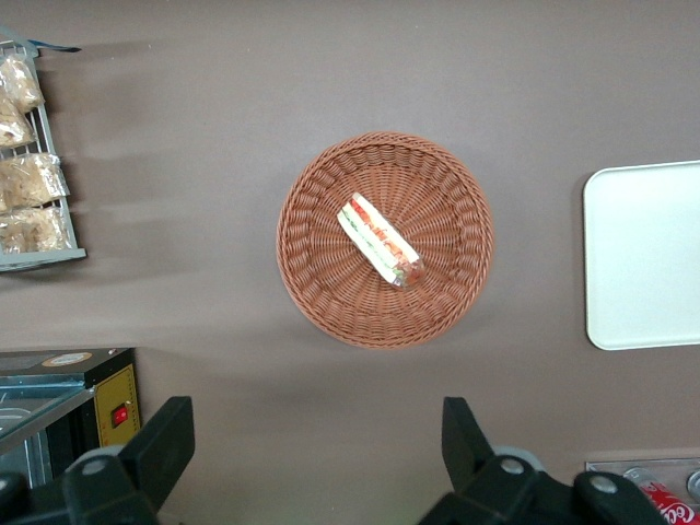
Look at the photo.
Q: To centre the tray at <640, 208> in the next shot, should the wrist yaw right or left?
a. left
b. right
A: b
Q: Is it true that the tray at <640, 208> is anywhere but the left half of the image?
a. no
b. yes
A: b
